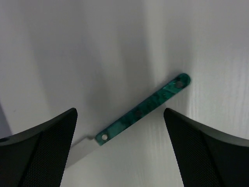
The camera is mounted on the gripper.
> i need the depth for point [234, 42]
0.126 meters
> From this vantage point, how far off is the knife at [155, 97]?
0.148 meters
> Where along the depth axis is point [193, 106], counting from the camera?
0.146 meters
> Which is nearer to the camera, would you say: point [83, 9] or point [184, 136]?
point [184, 136]
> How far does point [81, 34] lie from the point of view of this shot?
0.145 meters
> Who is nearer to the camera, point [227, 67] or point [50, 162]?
point [50, 162]
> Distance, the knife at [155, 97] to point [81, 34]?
0.093 meters
